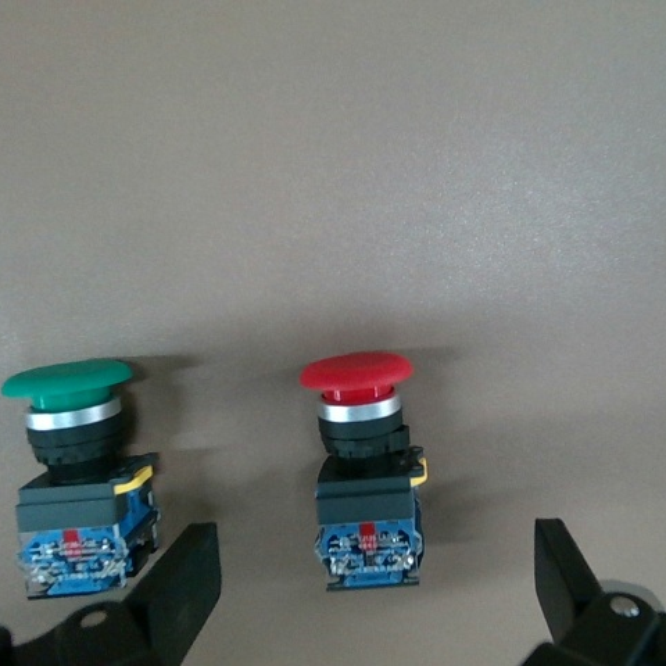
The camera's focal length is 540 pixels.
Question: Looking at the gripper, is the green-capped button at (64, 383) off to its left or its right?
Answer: left

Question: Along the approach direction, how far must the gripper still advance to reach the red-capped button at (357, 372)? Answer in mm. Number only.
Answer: 22

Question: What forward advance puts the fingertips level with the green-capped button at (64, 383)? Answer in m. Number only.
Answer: 0.019

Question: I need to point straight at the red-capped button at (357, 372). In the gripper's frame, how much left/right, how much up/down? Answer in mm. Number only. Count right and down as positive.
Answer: (-7, -45)

